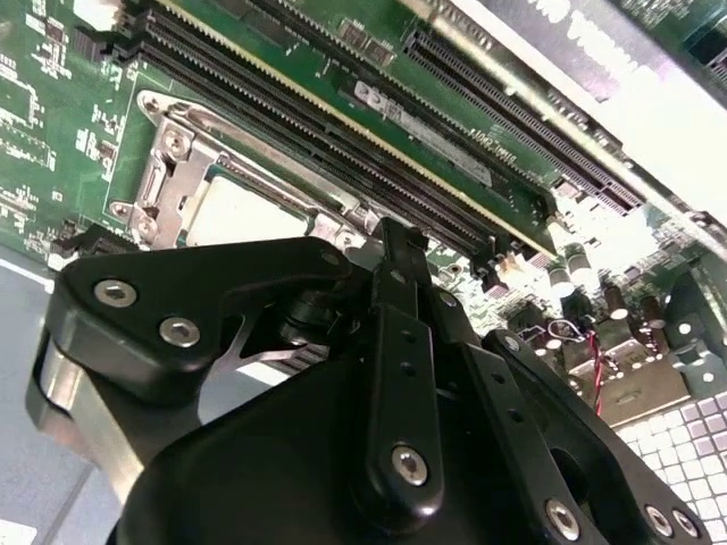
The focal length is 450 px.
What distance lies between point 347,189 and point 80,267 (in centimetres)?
10.3

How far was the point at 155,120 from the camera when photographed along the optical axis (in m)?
0.153

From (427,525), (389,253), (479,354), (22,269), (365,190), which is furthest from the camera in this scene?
(22,269)

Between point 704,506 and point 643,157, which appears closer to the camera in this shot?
point 643,157

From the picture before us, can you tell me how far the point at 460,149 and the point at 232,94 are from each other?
7.2 centimetres

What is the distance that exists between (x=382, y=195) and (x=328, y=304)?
64mm

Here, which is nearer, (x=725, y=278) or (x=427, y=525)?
(x=427, y=525)

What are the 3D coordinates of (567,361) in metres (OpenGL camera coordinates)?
(0.090, -0.040, -0.196)

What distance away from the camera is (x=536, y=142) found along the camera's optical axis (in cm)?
13.1

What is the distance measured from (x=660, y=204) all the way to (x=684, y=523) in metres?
0.057

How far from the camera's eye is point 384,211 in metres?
0.168

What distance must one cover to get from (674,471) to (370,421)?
14.8 centimetres

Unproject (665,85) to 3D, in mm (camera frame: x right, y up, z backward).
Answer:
(41, 25, -60)

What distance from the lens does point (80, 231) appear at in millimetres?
198

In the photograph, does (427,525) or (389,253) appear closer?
(427,525)

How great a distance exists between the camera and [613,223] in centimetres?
15.7

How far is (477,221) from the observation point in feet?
0.521

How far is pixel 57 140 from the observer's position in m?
0.166

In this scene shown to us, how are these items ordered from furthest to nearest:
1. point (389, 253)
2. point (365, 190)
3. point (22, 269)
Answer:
point (22, 269) → point (365, 190) → point (389, 253)

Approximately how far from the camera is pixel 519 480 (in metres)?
0.068

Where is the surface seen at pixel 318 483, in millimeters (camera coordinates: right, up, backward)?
(-6, -30, -62)

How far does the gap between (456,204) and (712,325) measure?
106mm

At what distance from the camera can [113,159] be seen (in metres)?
0.169
